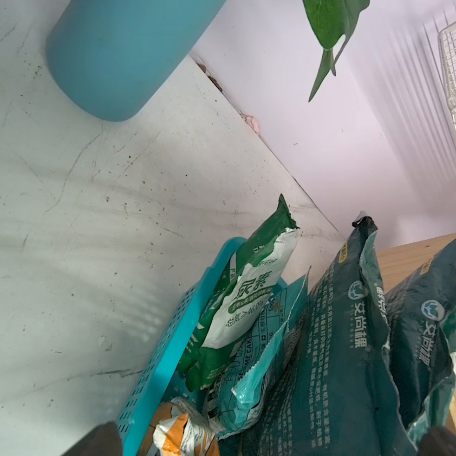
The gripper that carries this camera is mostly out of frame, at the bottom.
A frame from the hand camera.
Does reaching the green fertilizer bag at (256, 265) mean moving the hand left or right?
Left

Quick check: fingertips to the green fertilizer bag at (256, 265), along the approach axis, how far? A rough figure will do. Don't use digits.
Fifteen centimetres

